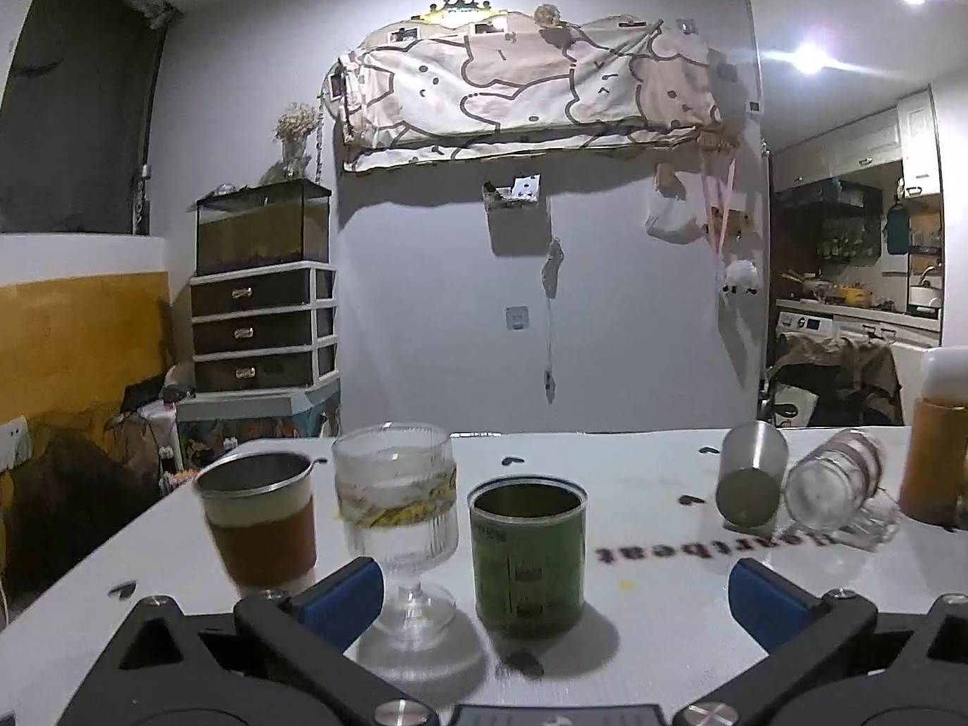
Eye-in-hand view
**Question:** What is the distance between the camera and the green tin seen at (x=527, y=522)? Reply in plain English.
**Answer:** Looks like 283 mm.

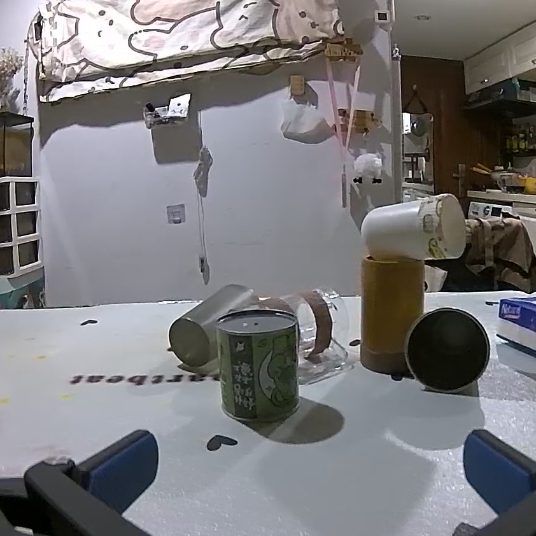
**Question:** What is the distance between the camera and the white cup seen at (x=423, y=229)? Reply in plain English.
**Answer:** Looks like 426 mm.

